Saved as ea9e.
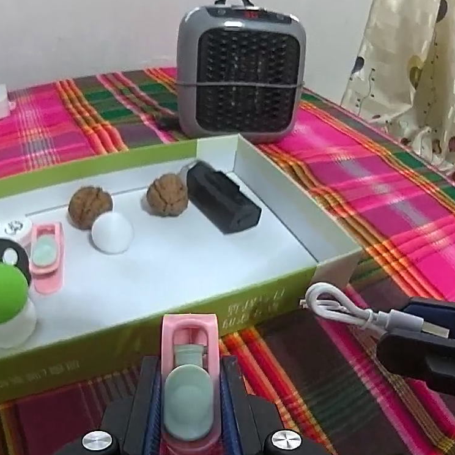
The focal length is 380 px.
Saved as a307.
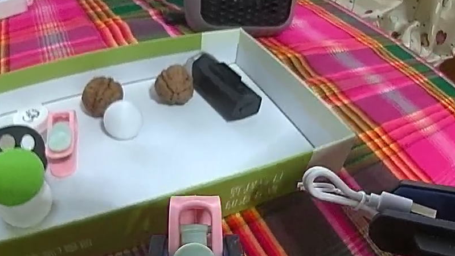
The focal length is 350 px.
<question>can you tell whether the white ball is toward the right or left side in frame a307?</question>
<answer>Left.</answer>
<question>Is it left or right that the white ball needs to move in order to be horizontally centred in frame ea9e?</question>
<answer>Right.</answer>
